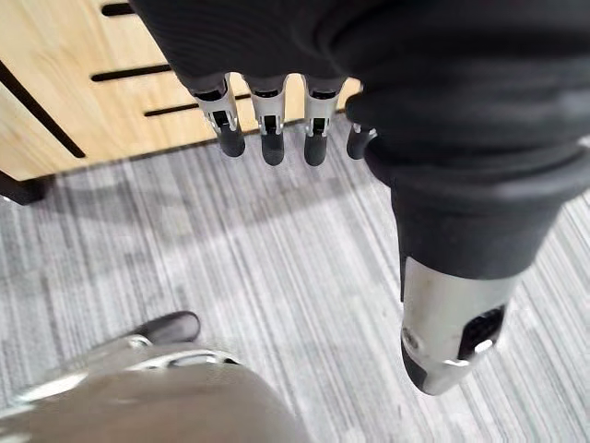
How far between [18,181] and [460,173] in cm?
76.7

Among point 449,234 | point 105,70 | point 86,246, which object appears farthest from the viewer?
point 86,246

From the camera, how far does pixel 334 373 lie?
58.6 centimetres

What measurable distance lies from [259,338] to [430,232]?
1.845 ft

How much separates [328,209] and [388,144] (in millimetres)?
641

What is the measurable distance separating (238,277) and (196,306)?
99 millimetres

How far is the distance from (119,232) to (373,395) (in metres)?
0.63

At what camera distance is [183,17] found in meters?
0.07

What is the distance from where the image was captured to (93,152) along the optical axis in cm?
55.8

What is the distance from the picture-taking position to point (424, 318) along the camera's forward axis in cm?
7.8

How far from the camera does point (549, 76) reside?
4.3cm

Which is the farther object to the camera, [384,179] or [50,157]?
[50,157]

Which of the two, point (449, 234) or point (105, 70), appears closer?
point (449, 234)

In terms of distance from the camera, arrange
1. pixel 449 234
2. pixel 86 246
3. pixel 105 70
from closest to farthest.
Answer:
pixel 449 234 → pixel 105 70 → pixel 86 246

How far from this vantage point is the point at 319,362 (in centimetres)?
58.4

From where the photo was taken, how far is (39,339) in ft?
1.62

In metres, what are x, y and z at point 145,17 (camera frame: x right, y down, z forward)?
(-0.041, -0.055, 0.071)

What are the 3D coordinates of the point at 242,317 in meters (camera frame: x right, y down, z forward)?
(-0.124, 0.179, 0.572)

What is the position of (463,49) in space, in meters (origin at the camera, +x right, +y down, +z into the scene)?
(0.025, -0.028, 0.044)

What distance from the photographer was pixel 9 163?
496 millimetres

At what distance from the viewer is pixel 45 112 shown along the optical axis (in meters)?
0.42

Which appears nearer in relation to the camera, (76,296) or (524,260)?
(524,260)

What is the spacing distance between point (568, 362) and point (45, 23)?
4.036ft
